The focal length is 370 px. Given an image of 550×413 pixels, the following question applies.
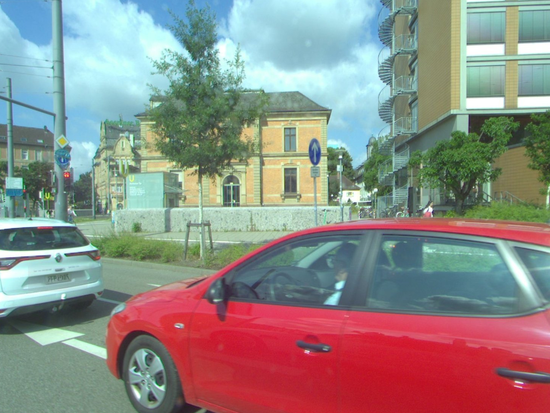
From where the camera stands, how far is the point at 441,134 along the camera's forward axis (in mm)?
29289

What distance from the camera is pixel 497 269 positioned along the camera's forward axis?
8.85 feet

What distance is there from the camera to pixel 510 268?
8.65ft

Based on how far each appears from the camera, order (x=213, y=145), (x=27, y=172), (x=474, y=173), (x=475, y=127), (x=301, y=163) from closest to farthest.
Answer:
(x=213, y=145) < (x=474, y=173) < (x=475, y=127) < (x=301, y=163) < (x=27, y=172)

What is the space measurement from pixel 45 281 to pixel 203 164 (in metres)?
6.64

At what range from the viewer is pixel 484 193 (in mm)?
29621

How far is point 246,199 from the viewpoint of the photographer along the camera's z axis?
1526 inches

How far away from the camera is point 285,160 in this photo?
3922 cm

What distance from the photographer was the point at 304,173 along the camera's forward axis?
39052 millimetres

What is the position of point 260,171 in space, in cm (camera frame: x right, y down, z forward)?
(-151, -352, 3891)

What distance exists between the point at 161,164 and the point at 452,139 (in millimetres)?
28573

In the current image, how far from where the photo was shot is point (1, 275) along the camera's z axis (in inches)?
178

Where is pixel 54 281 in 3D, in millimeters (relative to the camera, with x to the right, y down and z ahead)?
(-2911, 958, 4909)

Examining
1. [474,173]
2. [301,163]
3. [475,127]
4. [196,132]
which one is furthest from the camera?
[301,163]

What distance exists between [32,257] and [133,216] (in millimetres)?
19024

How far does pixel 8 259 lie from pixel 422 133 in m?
33.7

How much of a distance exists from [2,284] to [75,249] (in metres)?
0.95

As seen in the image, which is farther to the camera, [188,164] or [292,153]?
[292,153]

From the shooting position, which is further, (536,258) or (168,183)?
(168,183)

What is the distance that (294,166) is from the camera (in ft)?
128

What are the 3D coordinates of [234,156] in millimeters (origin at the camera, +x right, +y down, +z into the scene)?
(-1025, -1218, 9482)

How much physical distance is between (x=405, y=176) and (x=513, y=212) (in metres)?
21.3

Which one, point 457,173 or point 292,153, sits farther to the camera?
point 292,153
